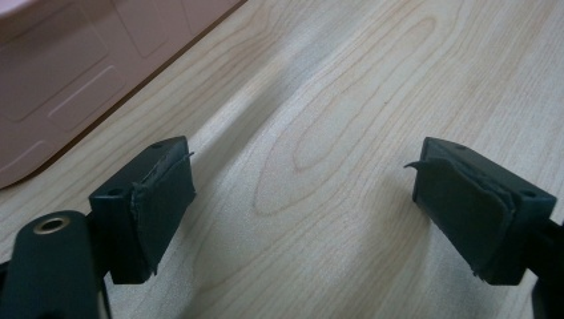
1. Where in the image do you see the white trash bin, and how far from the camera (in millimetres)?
can't see any white trash bin
2. Give me the depth of point (297, 17).
139 mm
3. Is there a pink bin in this image?
yes
